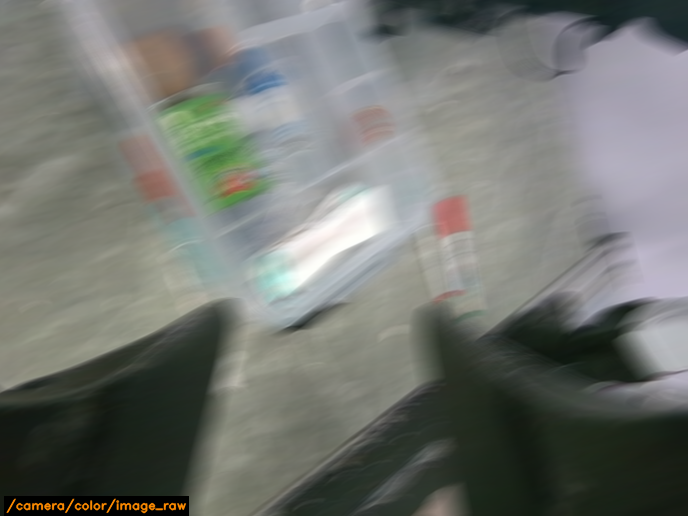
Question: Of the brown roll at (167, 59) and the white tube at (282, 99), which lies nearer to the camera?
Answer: The white tube

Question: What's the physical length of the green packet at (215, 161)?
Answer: About 5.6 centimeters

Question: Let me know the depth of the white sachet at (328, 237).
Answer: About 25.5 centimeters

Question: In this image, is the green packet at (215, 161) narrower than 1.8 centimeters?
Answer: No

